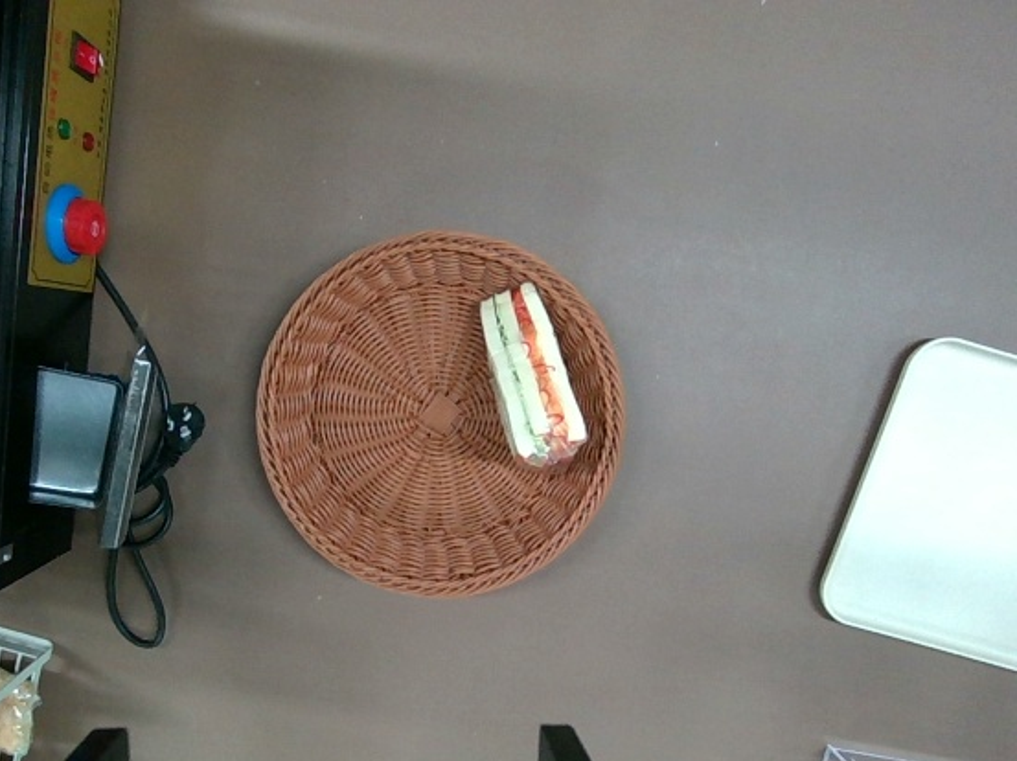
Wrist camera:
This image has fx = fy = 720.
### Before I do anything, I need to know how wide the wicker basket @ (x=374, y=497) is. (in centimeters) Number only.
29.4

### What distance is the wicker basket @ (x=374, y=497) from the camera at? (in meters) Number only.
0.613

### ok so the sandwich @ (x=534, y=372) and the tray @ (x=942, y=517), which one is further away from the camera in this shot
tray

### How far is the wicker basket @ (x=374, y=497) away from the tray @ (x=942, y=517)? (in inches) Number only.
19.8

